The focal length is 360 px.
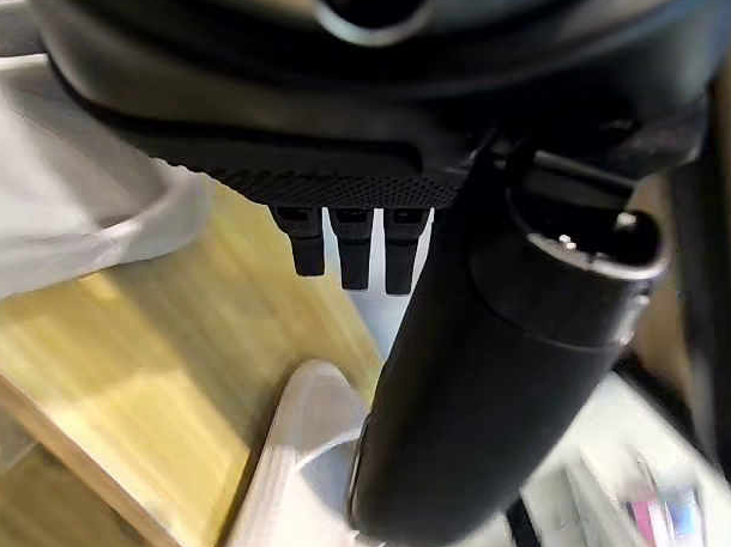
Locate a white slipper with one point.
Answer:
[290, 474]

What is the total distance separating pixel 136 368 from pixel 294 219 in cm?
11.6

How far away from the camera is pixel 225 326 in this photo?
25.3cm

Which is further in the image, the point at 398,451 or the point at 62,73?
the point at 398,451

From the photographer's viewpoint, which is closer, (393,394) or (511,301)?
(511,301)

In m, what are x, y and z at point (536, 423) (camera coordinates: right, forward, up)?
(0.030, 0.062, -0.027)

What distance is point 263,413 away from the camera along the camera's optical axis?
24.9 cm

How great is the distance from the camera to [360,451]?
0.099 metres

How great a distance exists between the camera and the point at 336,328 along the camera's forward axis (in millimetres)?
399

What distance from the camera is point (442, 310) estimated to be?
6.1 cm

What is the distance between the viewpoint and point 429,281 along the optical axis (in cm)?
6.4

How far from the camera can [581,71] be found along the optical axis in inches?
1.67

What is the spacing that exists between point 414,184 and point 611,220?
3.7 centimetres

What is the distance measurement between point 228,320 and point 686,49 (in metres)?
0.261

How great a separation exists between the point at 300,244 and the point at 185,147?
0.087 m

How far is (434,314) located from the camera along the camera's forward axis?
0.208 ft

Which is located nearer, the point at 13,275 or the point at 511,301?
the point at 511,301

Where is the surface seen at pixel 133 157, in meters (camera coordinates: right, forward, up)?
(-0.108, 0.178, 0.054)
